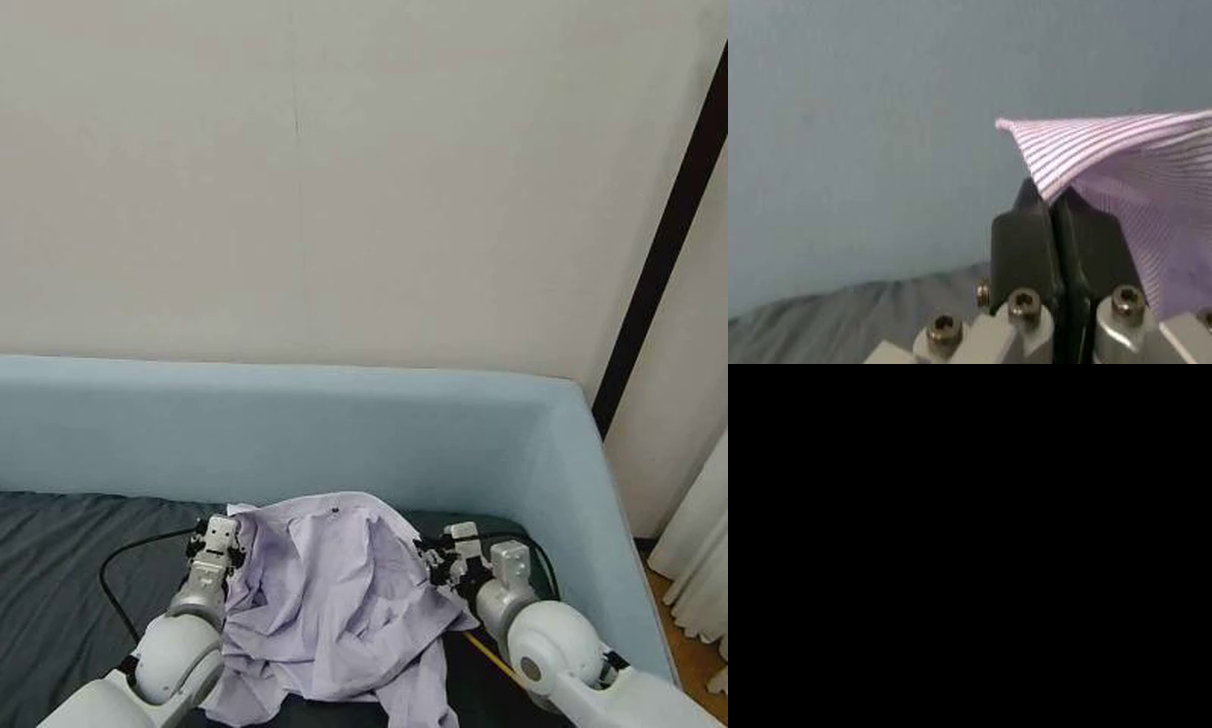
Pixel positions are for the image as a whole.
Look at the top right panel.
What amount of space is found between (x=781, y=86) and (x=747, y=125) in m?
0.073

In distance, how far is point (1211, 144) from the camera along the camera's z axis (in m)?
0.128

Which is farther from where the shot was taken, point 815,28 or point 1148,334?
point 815,28

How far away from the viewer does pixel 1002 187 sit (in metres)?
0.527

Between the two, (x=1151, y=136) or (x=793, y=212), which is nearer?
(x=1151, y=136)

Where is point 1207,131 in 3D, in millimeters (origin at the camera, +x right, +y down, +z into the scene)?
(78, -13, 127)

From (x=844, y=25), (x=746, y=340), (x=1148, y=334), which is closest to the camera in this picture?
(x=1148, y=334)

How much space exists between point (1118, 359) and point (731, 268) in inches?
28.42

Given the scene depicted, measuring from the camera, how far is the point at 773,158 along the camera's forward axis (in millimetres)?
572

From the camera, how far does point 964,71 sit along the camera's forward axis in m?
0.476

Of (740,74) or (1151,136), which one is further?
(740,74)

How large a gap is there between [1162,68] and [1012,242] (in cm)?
39.6

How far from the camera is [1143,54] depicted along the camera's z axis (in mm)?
432

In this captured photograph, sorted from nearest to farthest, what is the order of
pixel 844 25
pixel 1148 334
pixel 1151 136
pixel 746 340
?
pixel 1148 334, pixel 1151 136, pixel 844 25, pixel 746 340

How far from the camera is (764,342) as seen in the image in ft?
1.954

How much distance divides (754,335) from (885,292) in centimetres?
20.4

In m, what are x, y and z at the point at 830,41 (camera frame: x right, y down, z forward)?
(-0.161, -0.122, 0.492)

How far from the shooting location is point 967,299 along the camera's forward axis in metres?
0.515

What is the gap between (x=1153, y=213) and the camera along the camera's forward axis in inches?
5.76

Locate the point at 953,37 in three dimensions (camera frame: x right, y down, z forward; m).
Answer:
(-0.017, -0.121, 0.463)

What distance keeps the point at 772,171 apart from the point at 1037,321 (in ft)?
1.873

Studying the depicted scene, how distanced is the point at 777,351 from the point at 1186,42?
59.3cm

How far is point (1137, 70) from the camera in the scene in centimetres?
44.0
